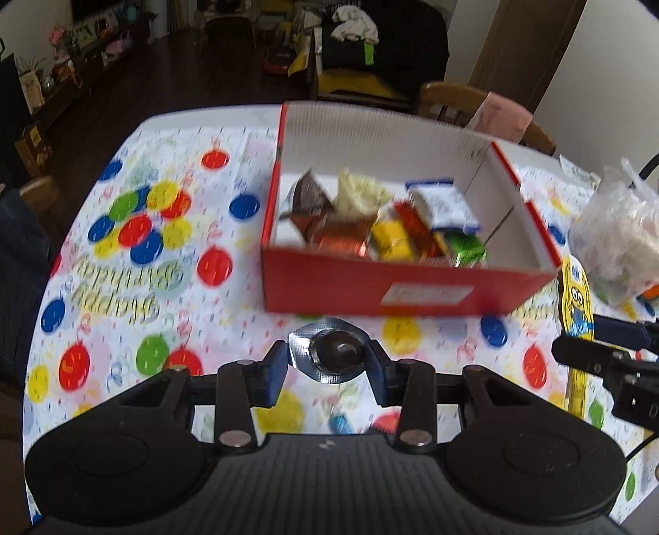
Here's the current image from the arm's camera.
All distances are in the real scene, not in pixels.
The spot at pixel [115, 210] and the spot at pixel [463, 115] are 34.5 inches apart.
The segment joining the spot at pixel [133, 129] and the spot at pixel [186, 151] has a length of 69.3 inches.
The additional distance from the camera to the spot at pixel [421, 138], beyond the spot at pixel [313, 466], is 11.9 inches.
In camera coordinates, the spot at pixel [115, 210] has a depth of 13.1 inches.
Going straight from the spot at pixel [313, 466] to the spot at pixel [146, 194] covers 16.1 inches.
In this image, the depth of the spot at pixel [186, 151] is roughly 16.0 inches.
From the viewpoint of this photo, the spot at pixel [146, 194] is 13.9 inches away.
